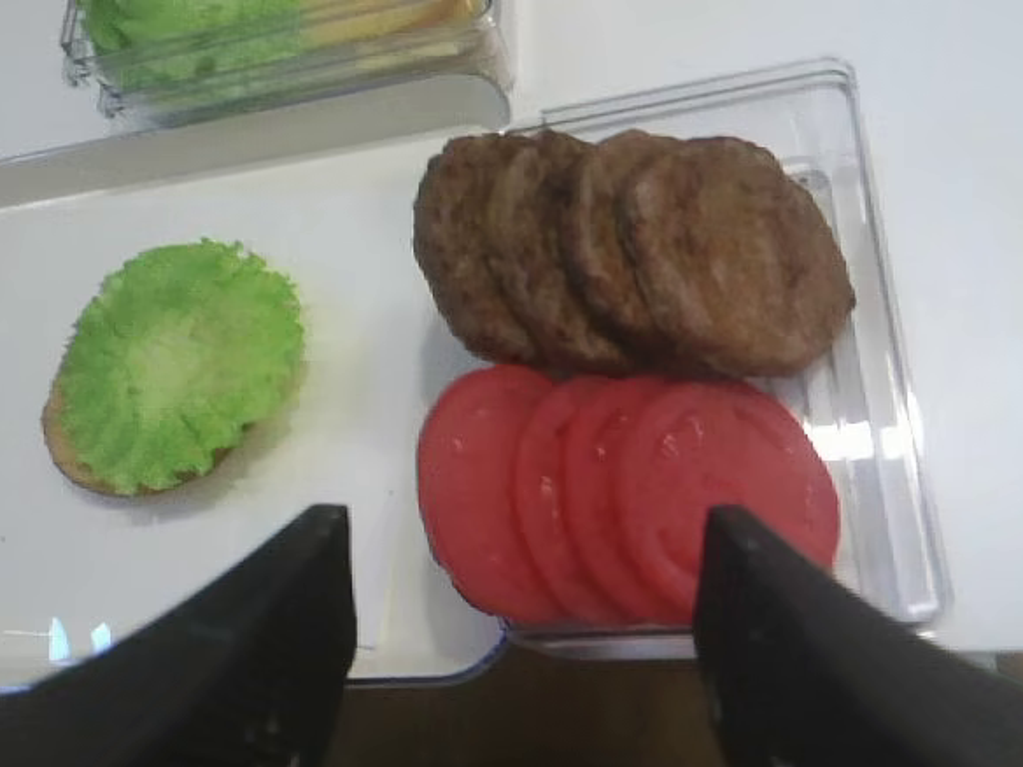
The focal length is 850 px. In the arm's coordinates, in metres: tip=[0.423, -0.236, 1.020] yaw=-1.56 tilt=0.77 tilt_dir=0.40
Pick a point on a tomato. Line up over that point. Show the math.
Tomato: at (629, 499)
Where the gripper would land: (714, 633)
Offset right in the picture ≈ -0.018 m
Offset up in the picture ≈ 0.039 m
Picture right, in the arm's axes = (cos(yaw), sin(yaw)) = (cos(-1.56), sin(-1.56)) = (0.011, -1.000)
Picture up, in the arm's axes = (-sin(yaw), cos(yaw)) = (1.000, 0.011)
Move = offset right * picture right + offset up * picture up = -0.018 * (0.011, -1.000) + 0.039 * (1.000, 0.011) = (0.039, 0.018) m
Goal = tip + move = (0.423, -0.236) + (0.039, 0.018) = (0.462, -0.218) m
Distance to move = sqrt(0.039^2 + 0.018^2) = 0.043 m
Already lined up (within 0.02 m)? 0.043 >= 0.02, so no
